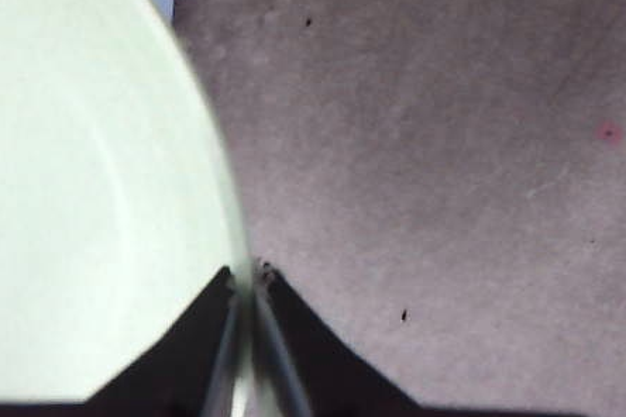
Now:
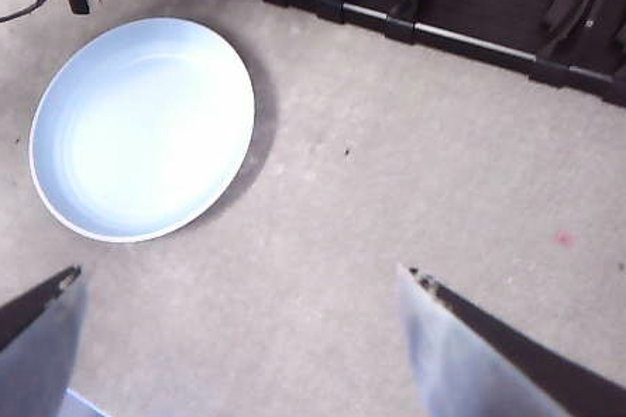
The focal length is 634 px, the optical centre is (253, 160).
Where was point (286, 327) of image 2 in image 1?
hidden
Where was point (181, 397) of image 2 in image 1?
hidden
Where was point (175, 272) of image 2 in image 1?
hidden
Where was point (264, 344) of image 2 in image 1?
hidden
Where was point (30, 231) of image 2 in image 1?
out of view
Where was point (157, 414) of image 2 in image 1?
hidden
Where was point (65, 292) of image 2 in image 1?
on the gripper
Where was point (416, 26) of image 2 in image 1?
out of view
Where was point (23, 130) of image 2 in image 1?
out of view
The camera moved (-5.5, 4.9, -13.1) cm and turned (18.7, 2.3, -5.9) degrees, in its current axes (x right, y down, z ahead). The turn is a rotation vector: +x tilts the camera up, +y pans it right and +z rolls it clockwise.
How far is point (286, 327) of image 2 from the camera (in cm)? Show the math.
In image 1: hidden, so can't triangulate
Estimated depth ≈ 45.2 cm
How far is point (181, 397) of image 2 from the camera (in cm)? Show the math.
In image 1: hidden, so can't triangulate
Estimated depth ≈ 45.6 cm
